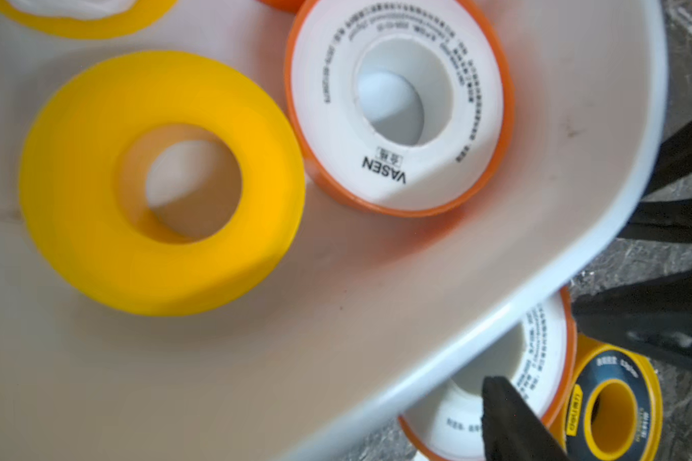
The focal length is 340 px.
Question: Suppose someone at the camera is told the plain yellow spool near (x=125, y=108) is leftward of the sealing tape spool near (x=386, y=19). Were they told the truth?
Answer: Yes.

Question: If the picture were mirrored horizontally, on which side of the plain yellow spool near (x=125, y=108) would the sealing tape spool near (x=386, y=19) show up, right or left?
Answer: Left.

Question: Moving your eyes upward from the bottom of the picture, which do you hit first: the sealing tape spool near (x=386, y=19) or the plain yellow spool near (x=125, y=108)?
Answer: The plain yellow spool.

